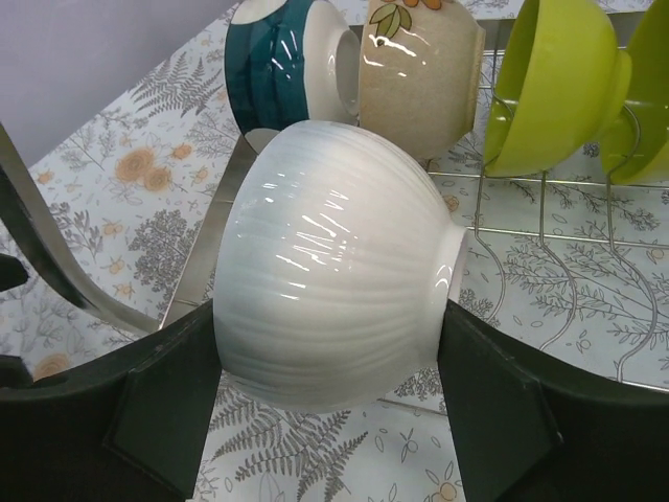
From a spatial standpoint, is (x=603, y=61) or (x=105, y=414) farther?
(x=603, y=61)

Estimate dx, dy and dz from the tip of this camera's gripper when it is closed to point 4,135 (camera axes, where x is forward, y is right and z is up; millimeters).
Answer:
(3, -123, 64)

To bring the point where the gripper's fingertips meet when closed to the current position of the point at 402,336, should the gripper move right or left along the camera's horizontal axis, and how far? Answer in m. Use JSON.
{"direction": "right", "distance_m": 0.023}

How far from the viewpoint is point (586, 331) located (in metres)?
0.264

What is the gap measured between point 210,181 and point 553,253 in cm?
30.4

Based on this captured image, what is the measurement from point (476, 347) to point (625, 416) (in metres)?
0.053

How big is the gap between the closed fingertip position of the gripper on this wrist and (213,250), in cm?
15.4

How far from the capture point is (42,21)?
17.29 inches

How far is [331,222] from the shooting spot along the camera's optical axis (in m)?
0.121

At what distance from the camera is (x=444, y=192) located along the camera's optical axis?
0.332 meters

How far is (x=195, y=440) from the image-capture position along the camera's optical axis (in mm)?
112

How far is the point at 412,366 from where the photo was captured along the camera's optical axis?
0.461ft

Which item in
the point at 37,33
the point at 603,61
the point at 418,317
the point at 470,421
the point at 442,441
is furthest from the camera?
the point at 37,33

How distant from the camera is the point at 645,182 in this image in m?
0.232

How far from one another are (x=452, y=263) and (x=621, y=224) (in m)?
0.229

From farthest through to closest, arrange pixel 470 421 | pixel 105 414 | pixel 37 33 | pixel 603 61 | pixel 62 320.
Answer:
pixel 37 33 → pixel 62 320 → pixel 603 61 → pixel 470 421 → pixel 105 414

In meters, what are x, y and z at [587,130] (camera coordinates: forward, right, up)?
(0.228, 0.142, 0.070)

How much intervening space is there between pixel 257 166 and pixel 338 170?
0.026m

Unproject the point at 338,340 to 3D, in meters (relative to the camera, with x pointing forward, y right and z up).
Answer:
(0.121, 0.001, -0.025)

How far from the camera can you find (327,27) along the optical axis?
0.827 ft

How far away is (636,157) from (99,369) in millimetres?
294

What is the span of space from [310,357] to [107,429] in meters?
0.062

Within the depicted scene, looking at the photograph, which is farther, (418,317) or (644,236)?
(644,236)

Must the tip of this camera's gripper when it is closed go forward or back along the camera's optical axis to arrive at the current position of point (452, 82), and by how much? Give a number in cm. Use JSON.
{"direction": "forward", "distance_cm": 7.8}

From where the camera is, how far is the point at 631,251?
0.279m

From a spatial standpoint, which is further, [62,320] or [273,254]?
[62,320]

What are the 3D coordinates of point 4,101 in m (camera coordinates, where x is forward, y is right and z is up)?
(0.457, -0.371, 0.173)
